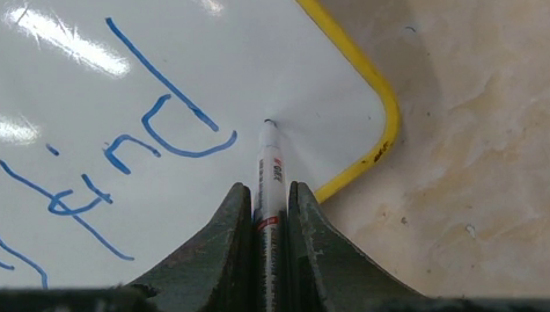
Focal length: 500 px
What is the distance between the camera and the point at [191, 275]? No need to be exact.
That's 8 cm.

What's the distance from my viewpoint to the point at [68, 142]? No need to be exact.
Approximately 23 cm.

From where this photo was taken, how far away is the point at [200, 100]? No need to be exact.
Approximately 21 cm.

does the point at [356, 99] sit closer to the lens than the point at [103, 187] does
yes

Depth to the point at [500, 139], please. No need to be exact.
Around 22 cm.

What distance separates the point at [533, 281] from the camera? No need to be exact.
The point at [533, 281] sits about 20 cm away.

